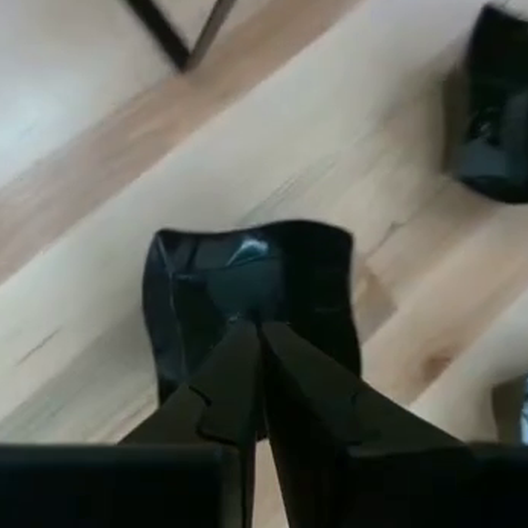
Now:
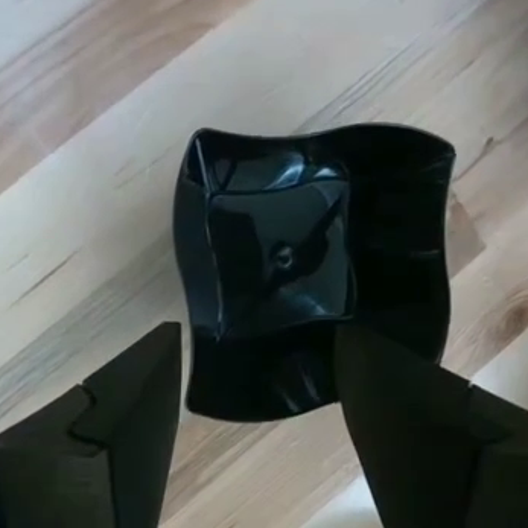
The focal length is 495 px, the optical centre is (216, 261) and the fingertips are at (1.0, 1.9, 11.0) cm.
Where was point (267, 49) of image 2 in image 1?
[214, 162]
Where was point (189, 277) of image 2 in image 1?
[156, 341]
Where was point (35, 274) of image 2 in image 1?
[35, 340]
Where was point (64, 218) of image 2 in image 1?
[58, 296]
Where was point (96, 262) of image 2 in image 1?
[83, 330]
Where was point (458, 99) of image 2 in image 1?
[365, 194]
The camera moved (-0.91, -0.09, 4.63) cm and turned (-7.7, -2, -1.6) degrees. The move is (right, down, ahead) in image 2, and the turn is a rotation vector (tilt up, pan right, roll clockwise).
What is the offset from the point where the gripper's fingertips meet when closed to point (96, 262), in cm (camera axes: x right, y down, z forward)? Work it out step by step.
In image 1: (83, 330)
Lens distortion: small
Corrected for the turn = (83, 330) rotated by (7.7, 2, 1.6) degrees = (102, 259)
Disparity in x = 102 − 96 = 6 px, too small to triangulate
Depth by eye ≈ 16.4 cm
Right of the camera = (x − centre x) × depth / focal length = (96 − 216) × 16.4 / 495 = -4.0 cm
Down from the camera = (y − centre y) × depth / focal length = (262 − 261) × 16.4 / 495 = 0.0 cm
From the fingertips = (right, down, depth) − fingertips = (-4.0, 0.0, 16.4) − (1.0, 1.9, 11.0) = (-5.0, -1.9, 5.4) cm
Is that point where the fingertips would close? no
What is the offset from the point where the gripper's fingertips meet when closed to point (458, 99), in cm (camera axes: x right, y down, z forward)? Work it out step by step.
In image 1: (365, 194)
Lens distortion: small
Corrected for the turn = (365, 194) rotated by (7.7, 2, 1.6) degrees = (391, 128)
Disparity in x = 391 − 458 = -67 px
Pixels from centre = 391 − 216 = 175 px
Depth = (focal length × move right − pixels from centre × move ahead) / disparity = (495 × (-0.91) − 175 × 4.63) / (-67) = (-450.45 − 810.25) / (-67) = -1260.7 / (-67) = 18.8 cm
Right of the camera = (x − centre x) × depth / focal length = (458 − 216) × 18.8 / 495 = 9.2 cm
Down from the camera = (y − centre y) × depth / focal length = (99 − 261) × 18.8 / 495 = -6.2 cm
From the fingertips = (right, down, depth) − fingertips = (9.2, -6.2, 18.8) − (1.0, 1.9, 11.0) = (8.2, -8.1, 7.8) cm
Is that point where the fingertips would close? no
